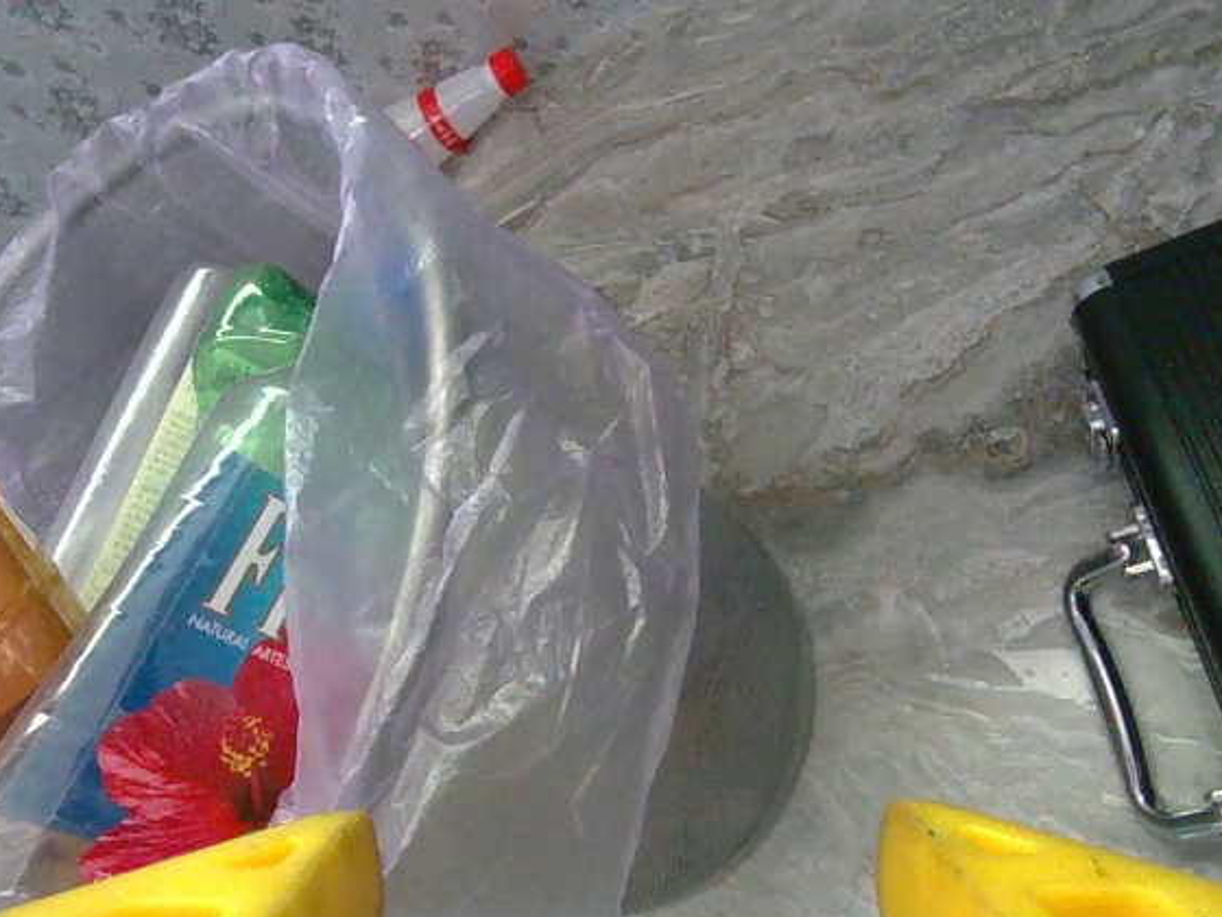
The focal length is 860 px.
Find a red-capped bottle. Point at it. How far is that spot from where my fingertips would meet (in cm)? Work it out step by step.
Where the fingertips would meet: pixel (630, 847), depth ≈ 9.3 cm
Red-capped bottle: pixel (459, 99), depth ≈ 64.0 cm
Forward = object depth - fingertip depth = 64.0 - 9.3 = 54.7 cm
Right of the fingertips ≈ -12.3 cm
Down from the fingertips ≈ -35.7 cm
Straight-line distance = sqrt(forward^2 + right^2 + down^2) = sqrt(54.7^2 + (-12.3)^2 + (-35.7)^2) = 66.5 cm
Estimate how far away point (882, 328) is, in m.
0.42
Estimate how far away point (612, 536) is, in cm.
15.3
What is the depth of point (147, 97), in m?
0.61
